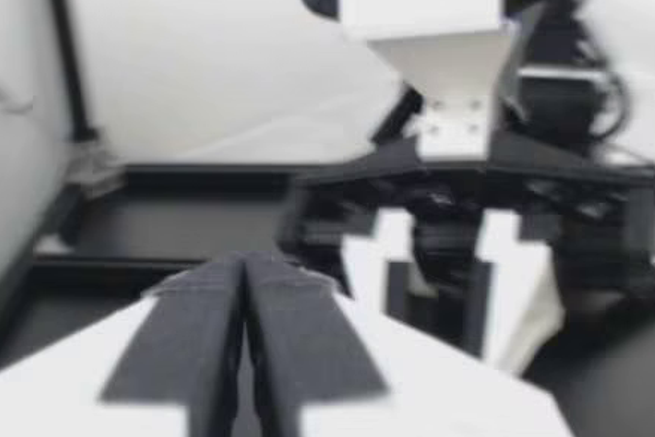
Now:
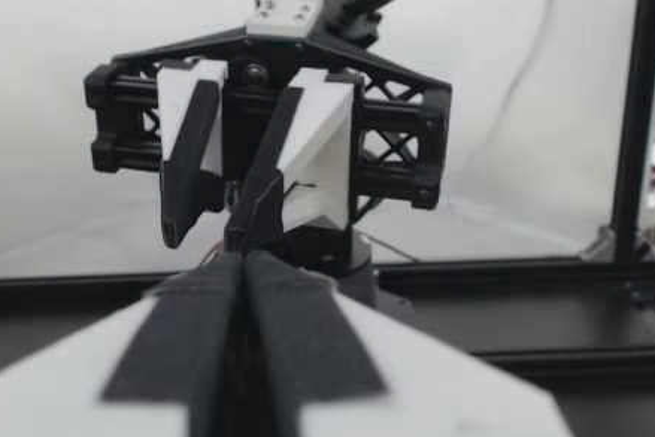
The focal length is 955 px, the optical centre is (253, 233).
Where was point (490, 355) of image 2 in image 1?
out of view
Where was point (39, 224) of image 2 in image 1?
[274, 107]
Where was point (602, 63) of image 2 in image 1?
out of view
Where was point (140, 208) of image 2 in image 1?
[374, 94]
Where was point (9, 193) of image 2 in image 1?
[247, 77]
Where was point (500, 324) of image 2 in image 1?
out of view
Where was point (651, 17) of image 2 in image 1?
out of view
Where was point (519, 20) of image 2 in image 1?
out of view
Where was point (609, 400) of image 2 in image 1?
out of view
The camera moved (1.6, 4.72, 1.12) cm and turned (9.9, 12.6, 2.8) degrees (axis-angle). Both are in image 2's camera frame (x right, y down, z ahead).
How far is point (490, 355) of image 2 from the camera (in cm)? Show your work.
Match in image 1: out of view, so can't triangulate
Depth ≈ 71.0 cm
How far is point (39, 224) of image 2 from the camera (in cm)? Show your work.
Match in image 1: (274, 107)
Lens distortion: small
With the camera's turn undone = (274, 107) rotated by (-9.9, -12.6, -2.8) degrees = (59, 277)
Shift in y = 277 − 224 = 53 px
Pixels from centre = 277 − 233 = 44 px
Depth = (focal length × move down − pixels from centre × move ahead) ÷ shift = (955 × 4.72 − 44 × 1.12) ÷ 53 = (4507.6 − 49.28) ÷ 53 = 4458.32 ÷ 53 = 84.1 cm
